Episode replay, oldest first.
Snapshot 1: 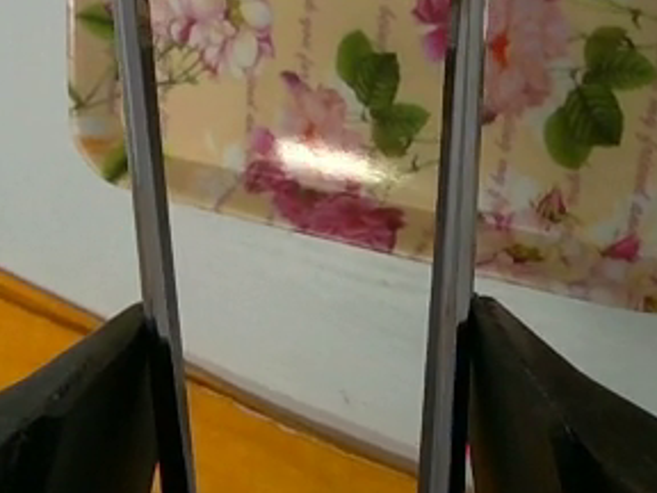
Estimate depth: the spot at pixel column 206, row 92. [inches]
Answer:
11.1in.
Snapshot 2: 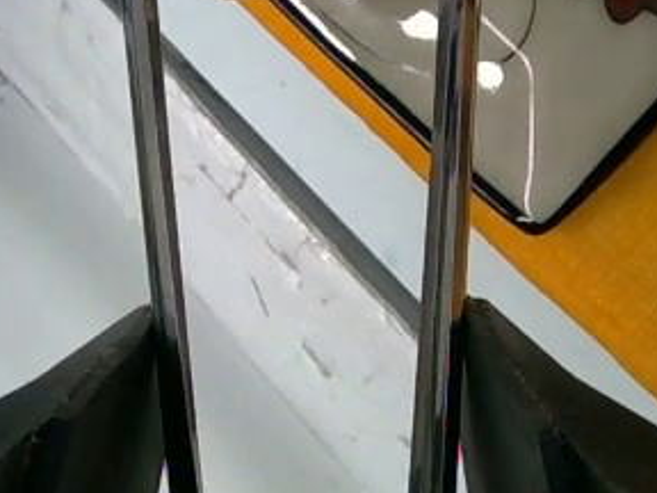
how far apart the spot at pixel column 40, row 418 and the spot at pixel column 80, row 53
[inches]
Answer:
13.0in.
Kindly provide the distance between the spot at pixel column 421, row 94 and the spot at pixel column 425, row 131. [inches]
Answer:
0.4in.
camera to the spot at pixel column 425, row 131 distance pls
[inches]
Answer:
10.5in.
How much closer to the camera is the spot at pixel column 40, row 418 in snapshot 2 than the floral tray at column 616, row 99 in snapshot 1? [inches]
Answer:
4.8in.
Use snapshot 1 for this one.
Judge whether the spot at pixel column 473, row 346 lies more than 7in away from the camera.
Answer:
No.
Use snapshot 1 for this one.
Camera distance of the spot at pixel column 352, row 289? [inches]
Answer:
10.8in.
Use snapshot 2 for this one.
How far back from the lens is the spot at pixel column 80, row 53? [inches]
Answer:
15.7in.
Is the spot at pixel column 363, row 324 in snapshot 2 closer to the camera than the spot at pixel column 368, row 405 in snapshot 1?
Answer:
No.
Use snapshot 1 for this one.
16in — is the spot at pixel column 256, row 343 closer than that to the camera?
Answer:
Yes.
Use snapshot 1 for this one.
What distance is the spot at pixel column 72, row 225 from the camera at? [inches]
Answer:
12.9in.
